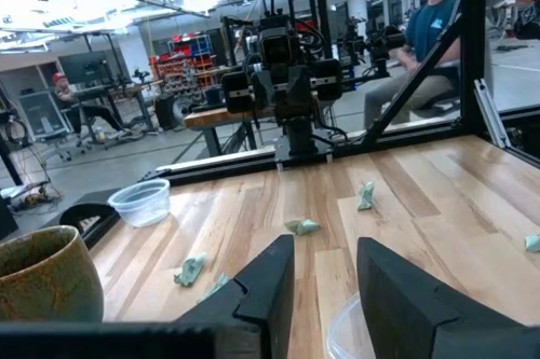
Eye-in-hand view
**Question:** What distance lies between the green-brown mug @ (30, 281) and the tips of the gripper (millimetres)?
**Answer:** 304

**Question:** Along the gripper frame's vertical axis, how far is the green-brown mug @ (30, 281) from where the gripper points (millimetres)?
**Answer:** 114 down

